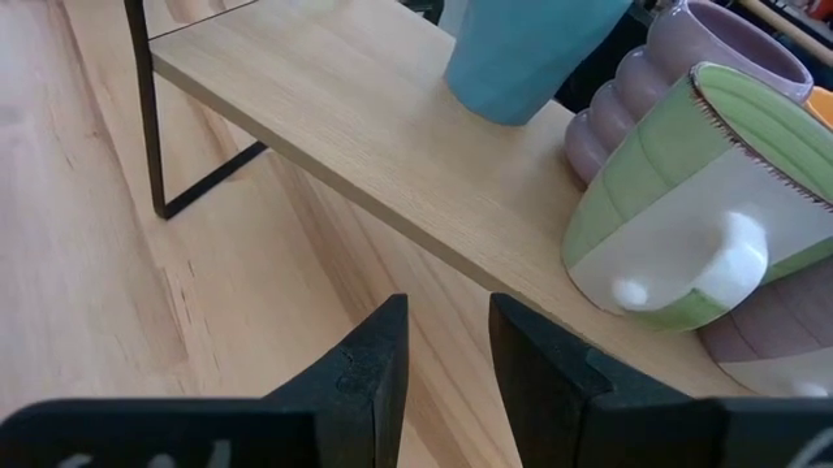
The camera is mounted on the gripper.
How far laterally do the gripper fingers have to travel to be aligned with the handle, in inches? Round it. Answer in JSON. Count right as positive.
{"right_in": 4}
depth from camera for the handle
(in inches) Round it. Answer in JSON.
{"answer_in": 5}
